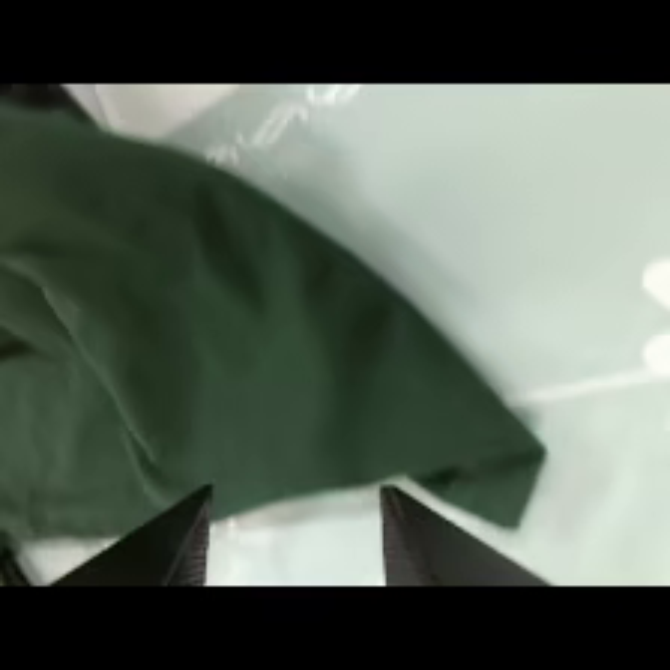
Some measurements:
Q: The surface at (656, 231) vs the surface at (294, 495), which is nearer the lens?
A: surface at (656, 231)
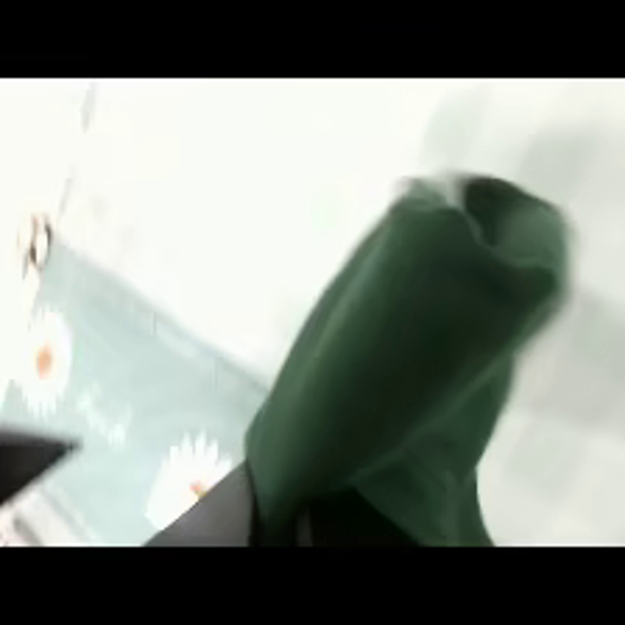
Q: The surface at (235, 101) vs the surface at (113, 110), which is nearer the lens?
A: surface at (235, 101)
